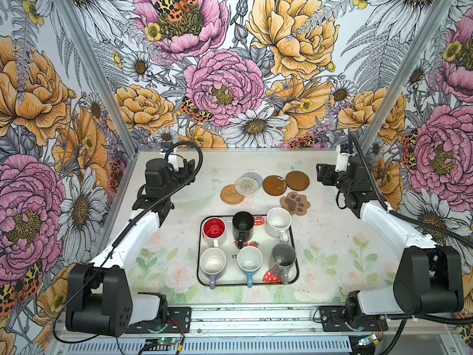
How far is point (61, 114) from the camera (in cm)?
77.5
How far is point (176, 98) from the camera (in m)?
1.070
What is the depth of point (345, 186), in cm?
72.9
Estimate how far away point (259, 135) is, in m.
1.227
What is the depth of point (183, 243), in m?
0.929
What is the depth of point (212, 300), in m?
0.791
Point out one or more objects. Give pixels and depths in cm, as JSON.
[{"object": "black mug", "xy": [243, 222], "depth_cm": 92.1}, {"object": "white mug purple handle", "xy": [213, 260], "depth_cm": 86.0}, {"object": "grey mug", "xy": [284, 255], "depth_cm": 84.9}, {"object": "white mug blue handle", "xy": [249, 259], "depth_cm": 85.7}, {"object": "red interior mug", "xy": [214, 228], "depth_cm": 93.2}, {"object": "white tray with strawberries", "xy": [220, 260], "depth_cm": 85.4}]
